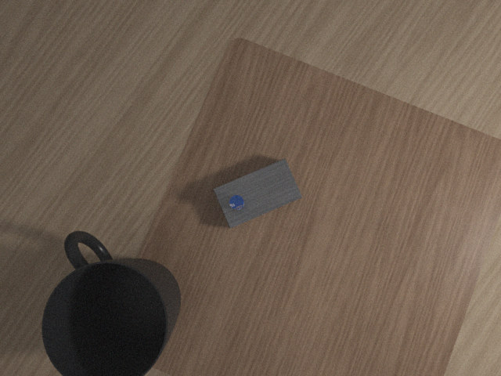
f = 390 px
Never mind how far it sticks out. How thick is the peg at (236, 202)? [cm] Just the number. 1.3
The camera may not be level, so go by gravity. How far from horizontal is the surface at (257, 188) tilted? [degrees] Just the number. 0
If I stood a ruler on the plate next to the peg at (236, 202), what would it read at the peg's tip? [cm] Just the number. 1.3
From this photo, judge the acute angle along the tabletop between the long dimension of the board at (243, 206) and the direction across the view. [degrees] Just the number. 23
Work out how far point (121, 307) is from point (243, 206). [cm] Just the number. 14.8
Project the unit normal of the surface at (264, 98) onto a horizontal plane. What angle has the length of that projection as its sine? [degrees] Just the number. 0
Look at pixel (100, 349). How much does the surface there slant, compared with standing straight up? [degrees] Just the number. 5
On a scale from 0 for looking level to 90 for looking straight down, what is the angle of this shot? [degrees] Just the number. 85
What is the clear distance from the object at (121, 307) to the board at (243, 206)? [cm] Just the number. 6.8
